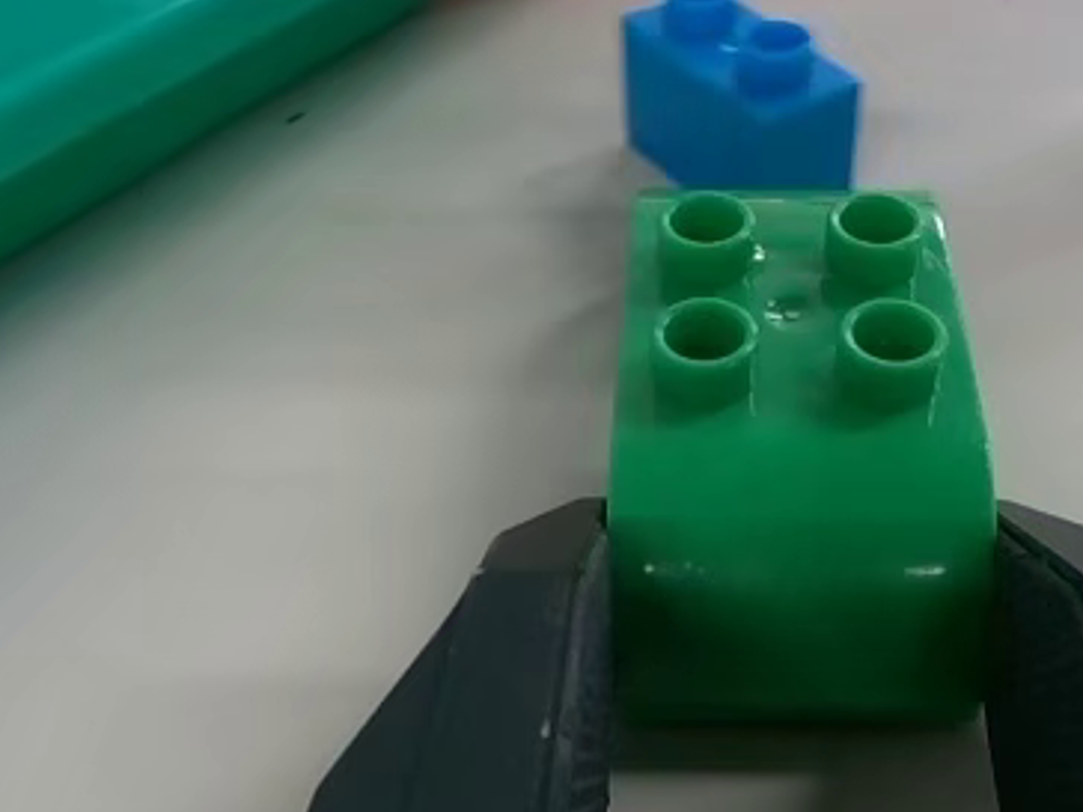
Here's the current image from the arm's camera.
Can you tell whether the green block is broader than 2 cm? (yes/no) -> Yes
Compute the depth of the green block in camera coordinates. Report lengths in cm. -> Approx. 9.7 cm
